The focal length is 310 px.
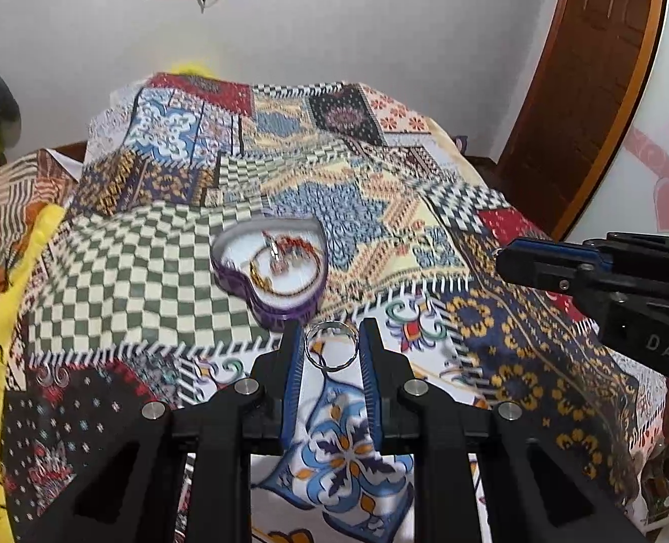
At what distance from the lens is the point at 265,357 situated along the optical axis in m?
0.099

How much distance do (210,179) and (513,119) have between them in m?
2.191

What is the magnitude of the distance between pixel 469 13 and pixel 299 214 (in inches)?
69.10

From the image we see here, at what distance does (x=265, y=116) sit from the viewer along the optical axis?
59.9 cm

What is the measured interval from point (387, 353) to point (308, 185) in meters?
0.291

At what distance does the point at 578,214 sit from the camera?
0.993 meters

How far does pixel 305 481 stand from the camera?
148mm

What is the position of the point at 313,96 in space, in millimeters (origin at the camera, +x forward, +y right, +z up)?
(697, -54, 441)

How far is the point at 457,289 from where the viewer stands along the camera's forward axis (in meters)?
0.253

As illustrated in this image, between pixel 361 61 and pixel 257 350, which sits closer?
pixel 257 350

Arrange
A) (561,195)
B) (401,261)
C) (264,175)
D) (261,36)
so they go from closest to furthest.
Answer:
(401,261) → (264,175) → (261,36) → (561,195)

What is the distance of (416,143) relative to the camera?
2.101ft

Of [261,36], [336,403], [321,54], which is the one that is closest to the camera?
[336,403]

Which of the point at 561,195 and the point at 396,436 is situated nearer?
the point at 396,436

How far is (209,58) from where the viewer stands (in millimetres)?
1003

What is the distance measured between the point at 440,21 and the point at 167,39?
133.8 centimetres

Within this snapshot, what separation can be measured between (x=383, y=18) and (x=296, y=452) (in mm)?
1614

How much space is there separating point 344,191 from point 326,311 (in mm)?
161

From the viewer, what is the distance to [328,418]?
0.582 ft

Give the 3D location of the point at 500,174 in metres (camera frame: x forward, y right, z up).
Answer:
(1.974, 1.233, 0.698)

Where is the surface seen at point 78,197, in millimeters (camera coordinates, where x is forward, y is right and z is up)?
(340, -387, 103)

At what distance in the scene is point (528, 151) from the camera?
168.4cm

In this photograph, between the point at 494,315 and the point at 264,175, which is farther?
the point at 264,175
